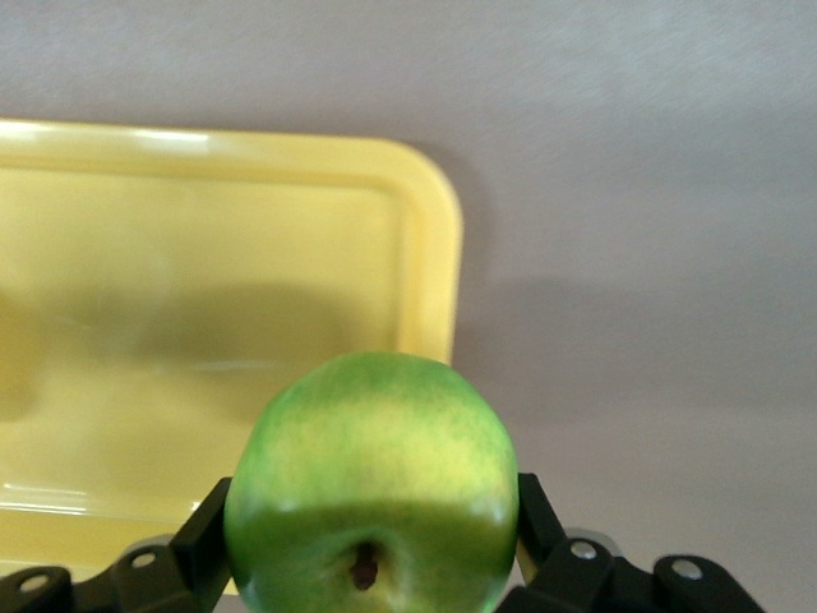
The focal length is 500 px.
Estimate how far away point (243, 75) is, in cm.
20.9
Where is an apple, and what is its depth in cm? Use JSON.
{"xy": [373, 497], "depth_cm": 11.0}
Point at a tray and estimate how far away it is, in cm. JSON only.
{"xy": [185, 268], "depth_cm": 24.2}
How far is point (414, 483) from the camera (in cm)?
11.2
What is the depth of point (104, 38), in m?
0.21
